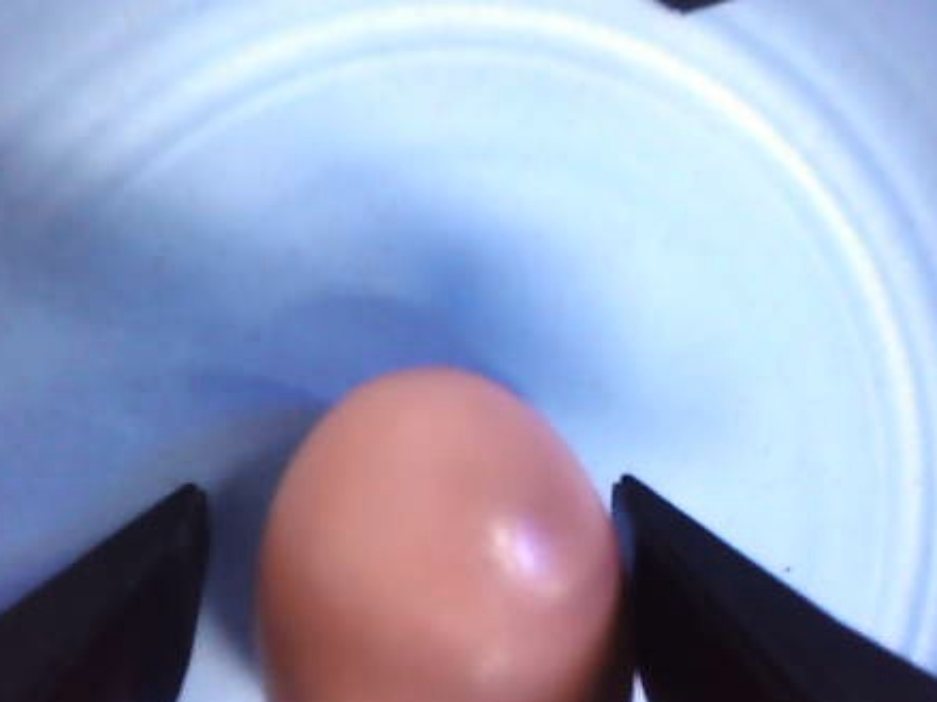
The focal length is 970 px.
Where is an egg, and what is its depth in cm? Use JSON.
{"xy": [442, 592], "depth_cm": 9.8}
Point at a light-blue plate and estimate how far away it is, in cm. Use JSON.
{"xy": [265, 97], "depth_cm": 14.7}
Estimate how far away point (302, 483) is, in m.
0.11
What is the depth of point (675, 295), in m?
0.16
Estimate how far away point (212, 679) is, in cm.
14.1
